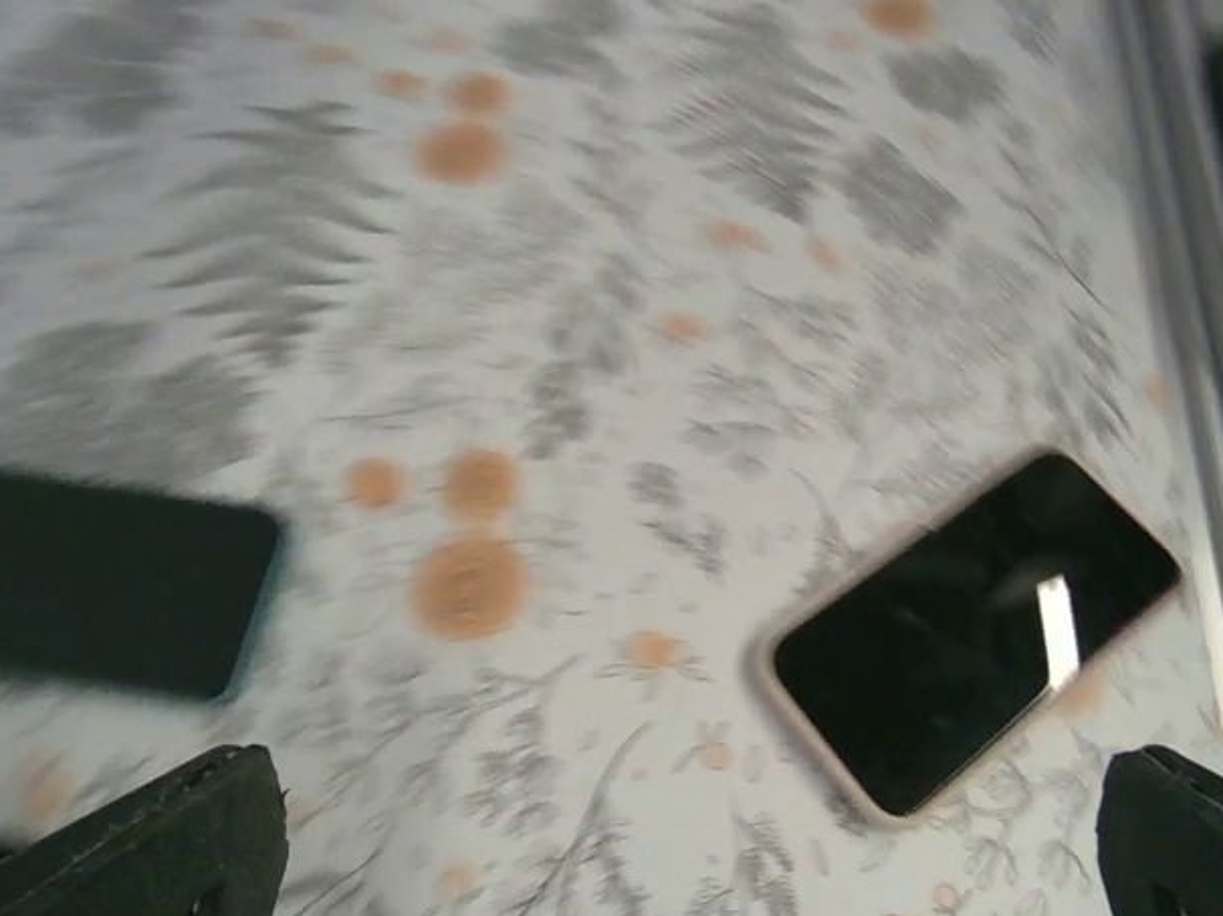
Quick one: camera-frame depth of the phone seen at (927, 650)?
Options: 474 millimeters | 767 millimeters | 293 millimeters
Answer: 293 millimeters
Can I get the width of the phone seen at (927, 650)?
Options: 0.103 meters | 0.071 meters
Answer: 0.071 meters
